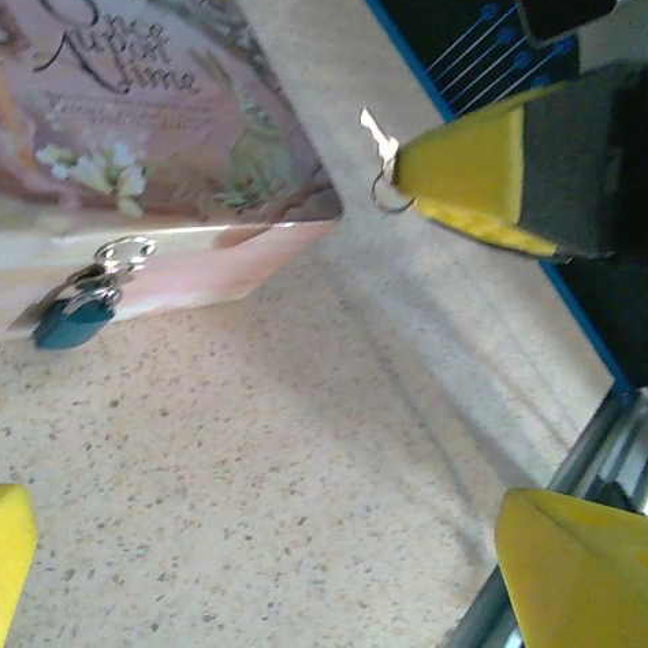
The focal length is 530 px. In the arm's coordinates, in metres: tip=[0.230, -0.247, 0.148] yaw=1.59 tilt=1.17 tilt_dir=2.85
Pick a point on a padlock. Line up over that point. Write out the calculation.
Padlock: at (75, 321)
Where the gripper would land: (40, 593)
Error right in the image ≈ -0.019 m (measured parallel to the ground, though from here the point appears right of the landing spot)
Error up in the image ≈ 0.086 m
Image right, in the arm's axes = (cos(yaw), sin(yaw)) = (cos(1.59), sin(1.59)) = (-0.019, 1.000)
Image up, in the arm's axes = (-sin(yaw), cos(yaw)) = (-1.000, -0.019)
Move = error right × image right + error up × image up = -0.019 × (-0.019, 1.000) + 0.086 × (-1.000, -0.019) = (-0.086, -0.021) m
Goal = tip + move = (0.230, -0.247) + (-0.086, -0.021) = (0.144, -0.268) m
Length of the move = √((-0.086)² + (-0.021)²) = 0.089 m
Already lined up (within 0.02 m)? 0.089 ≥ 0.02, so no
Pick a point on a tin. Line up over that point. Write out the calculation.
Tin: at (26, 144)
Where the gripper would land: (40, 593)
Error right in the image ≈ -0.057 m
Error up in the image ≈ 0.115 m
Image right, in the arm's axes = (cos(yaw), sin(yaw)) = (cos(1.59), sin(1.59)) = (-0.019, 1.000)
Image up, in the arm's axes = (-sin(yaw), cos(yaw)) = (-1.000, -0.019)
Move = error right × image right + error up × image up = -0.057 × (-0.019, 1.000) + 0.115 × (-1.000, -0.019) = (-0.114, -0.059) m
Goal = tip + move = (0.230, -0.247) + (-0.114, -0.059) = (0.116, -0.306) m
Length of the move = √((-0.114)² + (-0.059)²) = 0.128 m
Already lined up (within 0.02 m)? 0.128 ≥ 0.02, so no
